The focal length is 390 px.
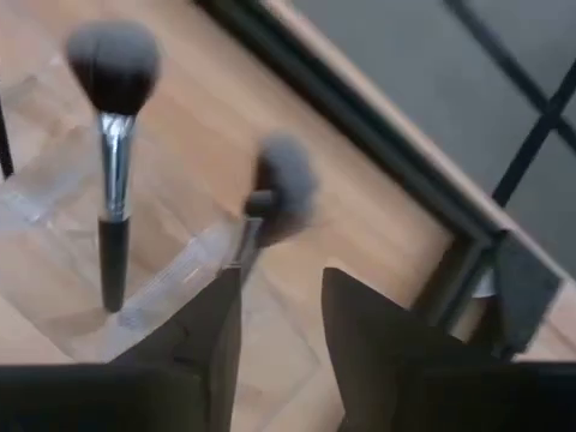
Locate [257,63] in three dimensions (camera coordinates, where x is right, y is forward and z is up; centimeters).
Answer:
(-1.8, 22.9, 9.0)

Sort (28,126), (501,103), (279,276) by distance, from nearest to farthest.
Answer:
(28,126)
(279,276)
(501,103)

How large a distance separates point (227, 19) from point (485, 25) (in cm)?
145.6

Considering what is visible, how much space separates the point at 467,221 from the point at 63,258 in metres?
0.246

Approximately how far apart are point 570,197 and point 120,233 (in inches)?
70.68

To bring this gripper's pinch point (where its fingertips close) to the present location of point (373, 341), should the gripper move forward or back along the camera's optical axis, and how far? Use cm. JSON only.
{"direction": "back", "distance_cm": 3.4}

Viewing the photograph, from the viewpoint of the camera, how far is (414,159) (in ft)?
0.828

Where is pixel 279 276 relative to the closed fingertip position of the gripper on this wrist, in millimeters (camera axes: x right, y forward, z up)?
(-5, 128, -18)

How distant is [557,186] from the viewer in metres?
1.527

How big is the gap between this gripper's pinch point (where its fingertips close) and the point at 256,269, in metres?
0.124

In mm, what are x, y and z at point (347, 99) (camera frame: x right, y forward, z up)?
(34, 234, 69)

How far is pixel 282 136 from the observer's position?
0.237 meters

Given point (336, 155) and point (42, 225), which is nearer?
point (42, 225)

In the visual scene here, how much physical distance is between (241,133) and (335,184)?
0.068 m

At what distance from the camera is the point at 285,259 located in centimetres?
23.9

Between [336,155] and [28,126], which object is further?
[336,155]

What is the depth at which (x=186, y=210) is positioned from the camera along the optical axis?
8.47 inches

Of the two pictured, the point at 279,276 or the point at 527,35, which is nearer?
the point at 279,276

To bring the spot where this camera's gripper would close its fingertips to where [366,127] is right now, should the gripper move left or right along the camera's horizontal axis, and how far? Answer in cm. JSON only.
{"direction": "right", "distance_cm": 4.8}

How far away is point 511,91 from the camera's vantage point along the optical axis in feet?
4.707

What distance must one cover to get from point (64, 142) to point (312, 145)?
14.1 cm

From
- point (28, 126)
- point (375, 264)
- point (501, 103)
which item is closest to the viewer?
point (28, 126)

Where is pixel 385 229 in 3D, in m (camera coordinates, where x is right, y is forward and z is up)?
(0.064, 0.267, -0.009)

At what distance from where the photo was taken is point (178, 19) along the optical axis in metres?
0.211

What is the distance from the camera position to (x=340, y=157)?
0.828ft

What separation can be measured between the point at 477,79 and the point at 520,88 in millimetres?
196

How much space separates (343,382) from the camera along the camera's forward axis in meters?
0.090
